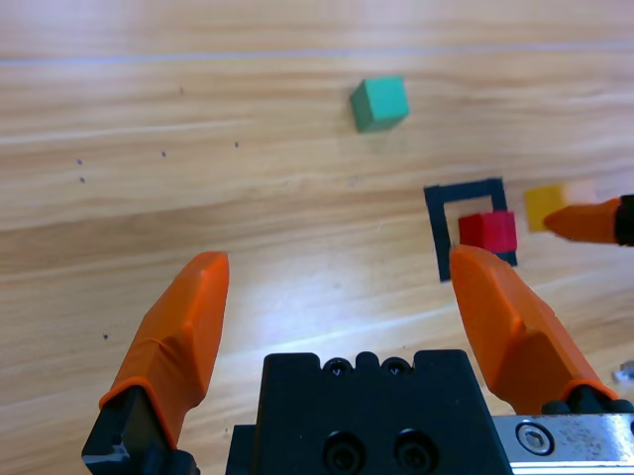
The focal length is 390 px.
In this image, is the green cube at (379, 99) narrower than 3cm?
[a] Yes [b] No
b

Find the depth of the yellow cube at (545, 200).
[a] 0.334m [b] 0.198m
a

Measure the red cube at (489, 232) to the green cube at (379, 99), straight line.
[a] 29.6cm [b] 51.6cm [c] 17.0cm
c

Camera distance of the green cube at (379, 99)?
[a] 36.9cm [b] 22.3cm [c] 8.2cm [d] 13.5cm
a

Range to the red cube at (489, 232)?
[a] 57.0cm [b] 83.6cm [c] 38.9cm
c

